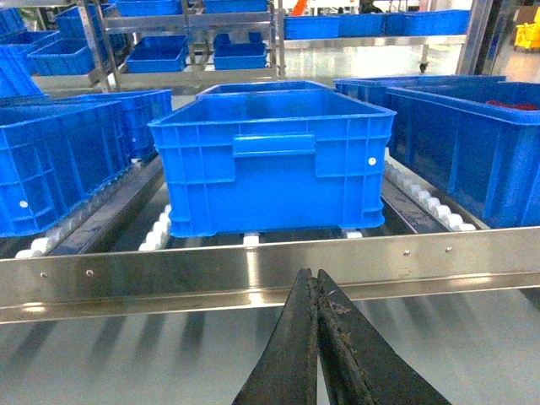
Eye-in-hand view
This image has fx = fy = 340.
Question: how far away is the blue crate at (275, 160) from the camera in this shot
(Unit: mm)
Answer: About 445 mm

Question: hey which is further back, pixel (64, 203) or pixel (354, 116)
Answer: Pixel (64, 203)

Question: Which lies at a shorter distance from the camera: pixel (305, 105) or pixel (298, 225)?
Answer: Pixel (298, 225)

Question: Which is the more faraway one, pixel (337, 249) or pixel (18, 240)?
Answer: Pixel (18, 240)

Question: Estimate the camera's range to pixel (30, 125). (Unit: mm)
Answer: About 490 mm

